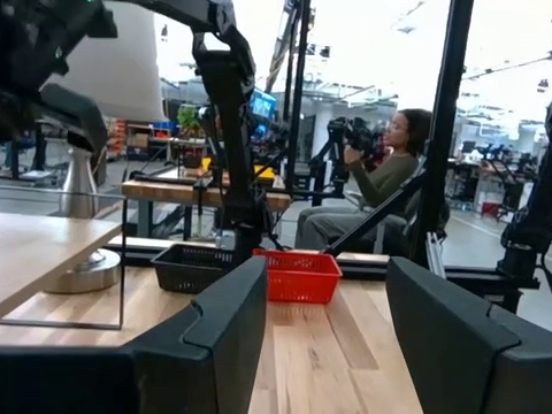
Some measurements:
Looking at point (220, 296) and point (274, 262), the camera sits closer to point (220, 296).
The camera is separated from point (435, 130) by 0.722 m.
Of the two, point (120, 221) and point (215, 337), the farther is point (120, 221).
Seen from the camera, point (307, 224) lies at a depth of 2.211 m.
